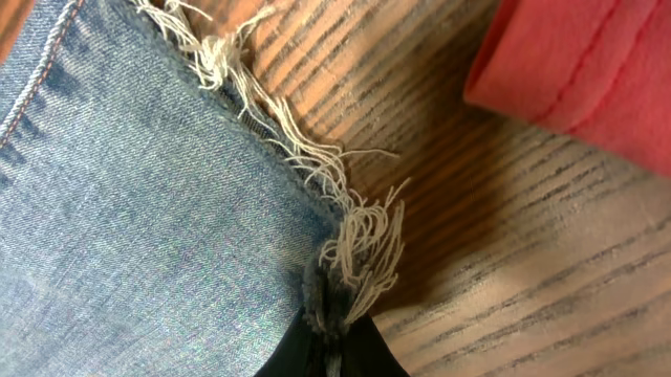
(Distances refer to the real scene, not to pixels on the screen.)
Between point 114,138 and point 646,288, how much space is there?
0.449ft

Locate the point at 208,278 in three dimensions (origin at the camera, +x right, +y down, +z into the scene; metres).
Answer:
(-0.038, 0.028, 0.105)

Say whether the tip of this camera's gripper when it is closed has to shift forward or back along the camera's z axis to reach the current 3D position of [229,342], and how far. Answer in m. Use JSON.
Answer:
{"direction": "forward", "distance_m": 0.020}

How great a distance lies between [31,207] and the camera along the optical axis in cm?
11.5

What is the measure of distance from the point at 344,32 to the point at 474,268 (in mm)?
64

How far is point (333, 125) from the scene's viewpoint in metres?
0.080

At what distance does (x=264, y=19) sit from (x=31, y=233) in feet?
0.380

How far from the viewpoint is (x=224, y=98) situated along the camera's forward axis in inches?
3.22

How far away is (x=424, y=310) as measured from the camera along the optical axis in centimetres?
9.3

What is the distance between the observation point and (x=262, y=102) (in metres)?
0.081

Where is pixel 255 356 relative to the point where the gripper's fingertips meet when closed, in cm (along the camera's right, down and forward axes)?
(-2.6, 2.2, 1.9)

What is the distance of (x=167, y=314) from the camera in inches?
4.60

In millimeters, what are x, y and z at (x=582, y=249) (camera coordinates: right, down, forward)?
(56, 14, 76)

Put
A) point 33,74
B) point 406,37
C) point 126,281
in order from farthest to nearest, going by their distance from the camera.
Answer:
point 126,281, point 33,74, point 406,37

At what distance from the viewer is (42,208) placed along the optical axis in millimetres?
113

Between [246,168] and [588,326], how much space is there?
0.094 metres

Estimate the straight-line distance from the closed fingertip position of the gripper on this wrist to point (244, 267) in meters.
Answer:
0.028

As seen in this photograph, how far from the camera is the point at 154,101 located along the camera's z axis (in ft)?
0.282

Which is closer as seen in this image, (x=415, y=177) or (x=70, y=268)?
(x=415, y=177)

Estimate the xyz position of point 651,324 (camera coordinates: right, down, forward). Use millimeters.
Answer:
(74, 32, 78)

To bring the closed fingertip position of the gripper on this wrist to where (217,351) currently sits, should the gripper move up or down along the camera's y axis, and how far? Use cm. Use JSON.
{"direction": "down", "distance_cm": 2.2}

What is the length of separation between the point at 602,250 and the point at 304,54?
0.079 m

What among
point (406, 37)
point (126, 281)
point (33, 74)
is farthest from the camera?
point (126, 281)

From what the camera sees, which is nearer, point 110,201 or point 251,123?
point 251,123

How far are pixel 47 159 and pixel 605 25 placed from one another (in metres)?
0.141

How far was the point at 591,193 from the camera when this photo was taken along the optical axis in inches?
2.80

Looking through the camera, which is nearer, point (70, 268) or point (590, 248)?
point (590, 248)
